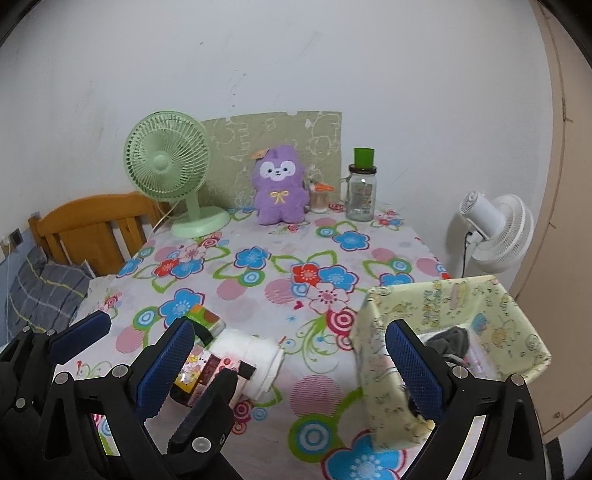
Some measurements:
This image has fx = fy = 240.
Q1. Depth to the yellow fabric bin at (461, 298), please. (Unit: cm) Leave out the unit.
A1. 24

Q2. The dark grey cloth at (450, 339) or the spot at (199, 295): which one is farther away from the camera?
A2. spot at (199, 295)

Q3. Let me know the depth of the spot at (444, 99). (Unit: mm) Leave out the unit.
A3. 551

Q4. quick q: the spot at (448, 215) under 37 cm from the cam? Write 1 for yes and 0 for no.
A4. 0

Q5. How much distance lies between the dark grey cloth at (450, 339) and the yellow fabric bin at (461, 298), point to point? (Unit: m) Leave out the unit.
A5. 0.06

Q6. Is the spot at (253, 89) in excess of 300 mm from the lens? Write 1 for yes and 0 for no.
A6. 1

